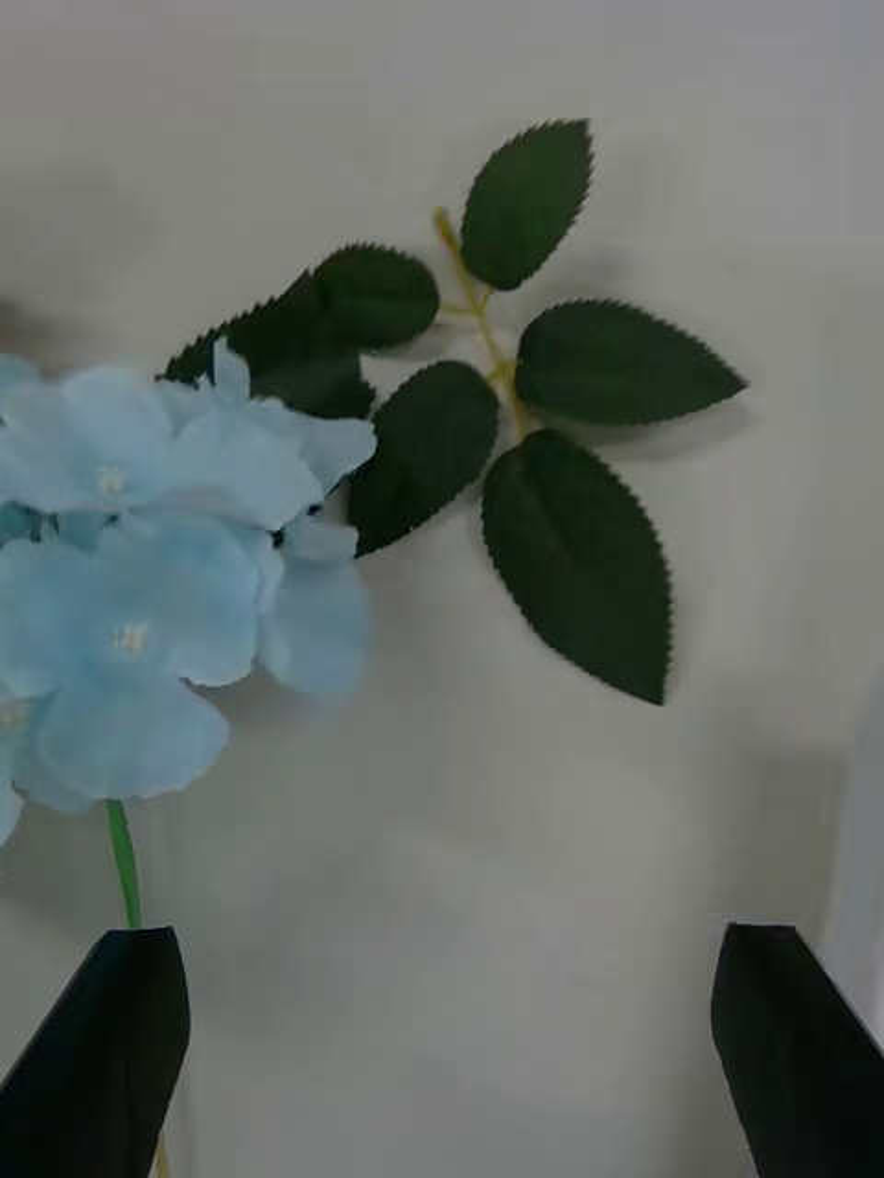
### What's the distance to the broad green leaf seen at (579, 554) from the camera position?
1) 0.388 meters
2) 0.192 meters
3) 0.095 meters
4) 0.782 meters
2

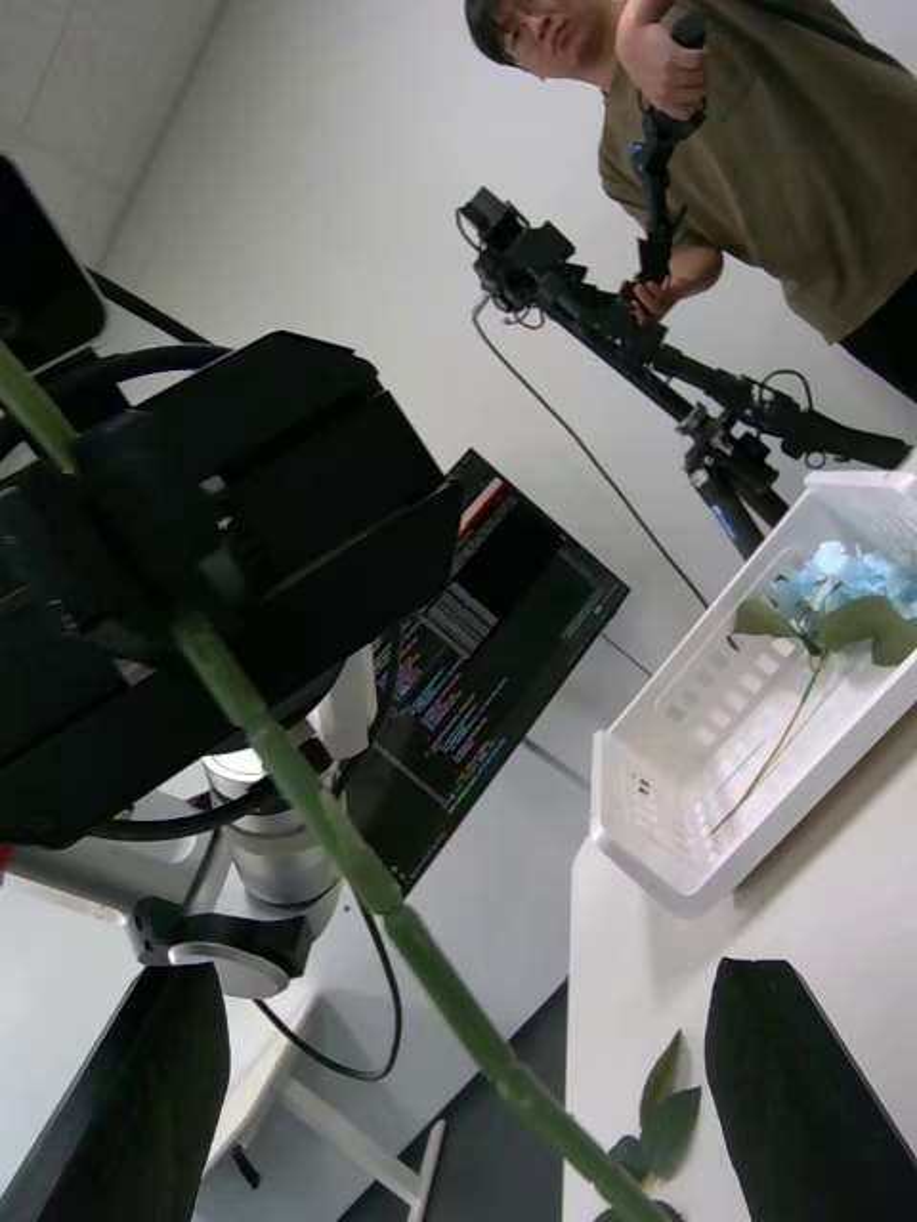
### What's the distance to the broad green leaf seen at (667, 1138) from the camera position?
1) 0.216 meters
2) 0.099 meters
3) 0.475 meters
3

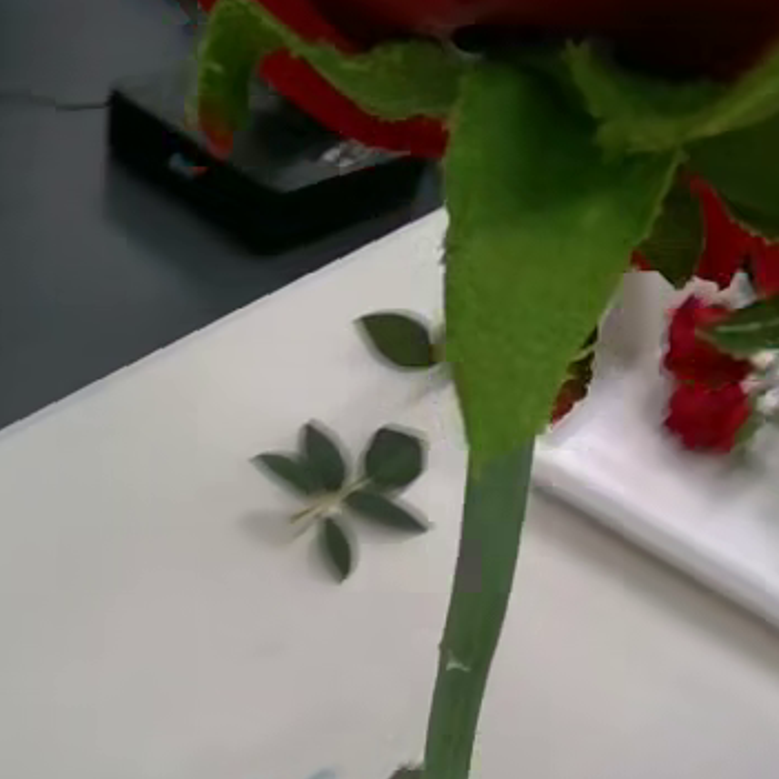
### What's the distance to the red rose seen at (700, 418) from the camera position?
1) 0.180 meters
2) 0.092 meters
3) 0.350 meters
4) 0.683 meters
4

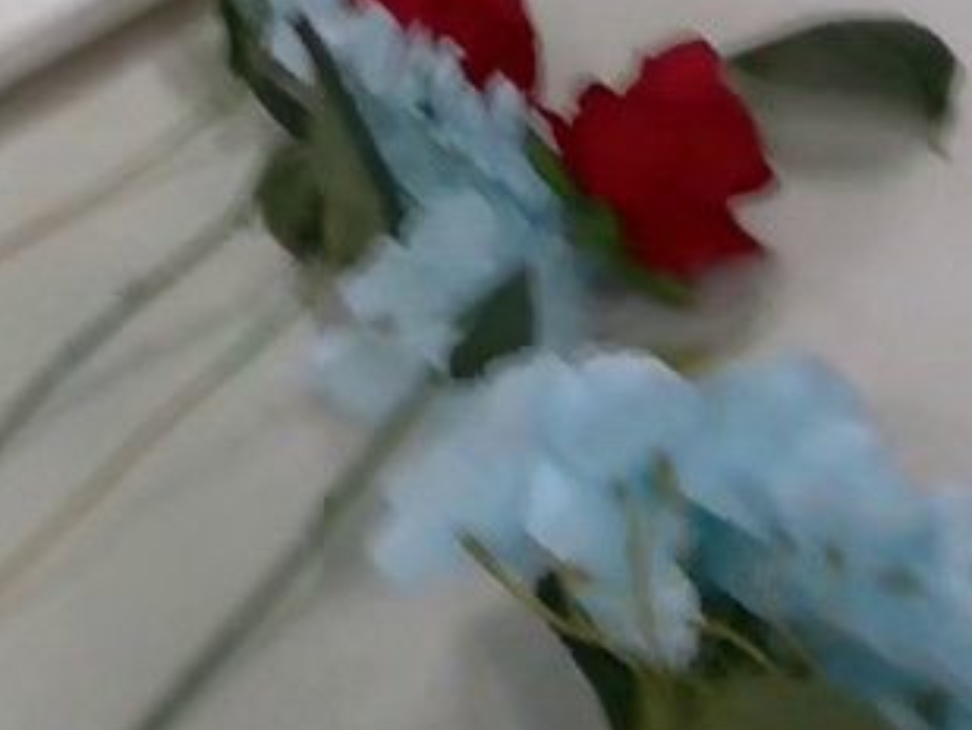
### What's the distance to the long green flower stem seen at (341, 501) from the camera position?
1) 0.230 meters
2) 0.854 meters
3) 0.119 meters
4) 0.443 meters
4

